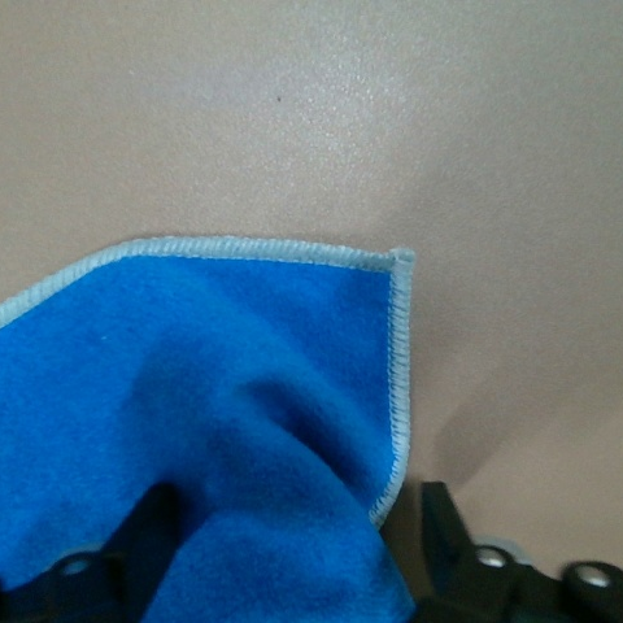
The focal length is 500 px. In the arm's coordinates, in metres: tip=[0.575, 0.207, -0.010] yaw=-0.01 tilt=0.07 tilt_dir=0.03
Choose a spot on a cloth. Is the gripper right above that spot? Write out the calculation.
Cloth: pixel (227, 369)
Spot straight below the gripper: (299, 496)
Offset right in the image ≈ -0.017 m
Offset up in the image ≈ 0.049 m
Image right, in the arm's axes = (cos(yaw), sin(yaw)) = (cos(-0.01), sin(-0.01)) = (1.000, -0.010)
Image up, in the arm's axes = (-sin(yaw), cos(yaw)) = (0.010, 1.000)
Move = offset right × image right + offset up × image up = -0.017 × (1.000, -0.010) + 0.049 × (0.010, 1.000) = (-0.017, 0.049) m
Target = tip + move = (0.575, 0.207) + (-0.017, 0.049) = (0.558, 0.256) m
Distance to move = √((-0.017)² + 0.049²) = 0.052 m
Lined up (within 0.02 m)? 0.052 ≥ 0.02, so no
